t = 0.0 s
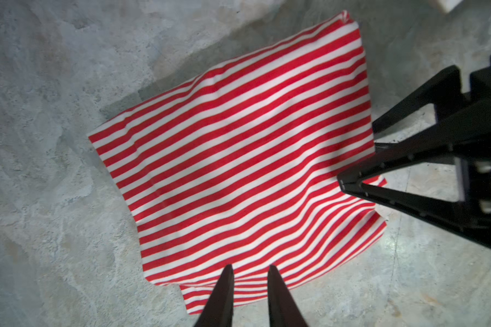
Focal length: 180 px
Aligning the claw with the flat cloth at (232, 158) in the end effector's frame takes zero inches left and one inch up.
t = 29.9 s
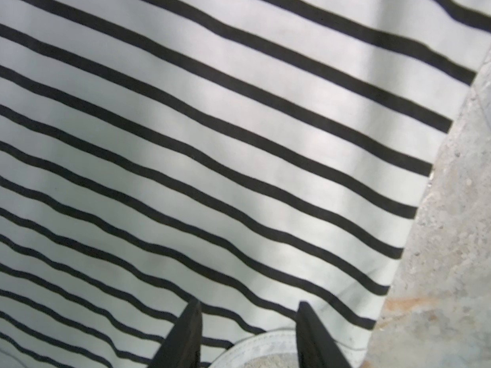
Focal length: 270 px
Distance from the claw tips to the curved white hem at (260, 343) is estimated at three inches.
